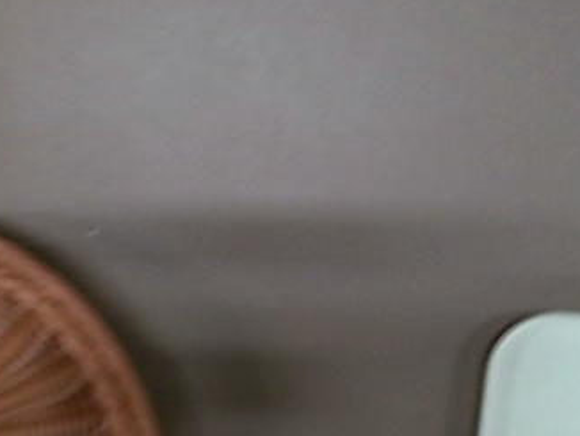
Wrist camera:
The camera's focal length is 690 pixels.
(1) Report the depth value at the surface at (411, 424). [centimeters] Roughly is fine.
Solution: 40 centimeters
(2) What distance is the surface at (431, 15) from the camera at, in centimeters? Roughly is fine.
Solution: 37 centimeters
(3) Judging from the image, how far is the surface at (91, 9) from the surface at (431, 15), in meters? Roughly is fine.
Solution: 0.18 meters
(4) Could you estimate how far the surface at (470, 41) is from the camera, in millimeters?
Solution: 377 millimeters
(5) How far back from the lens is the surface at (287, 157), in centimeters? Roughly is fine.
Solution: 38 centimeters
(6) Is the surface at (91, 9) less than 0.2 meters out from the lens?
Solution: no
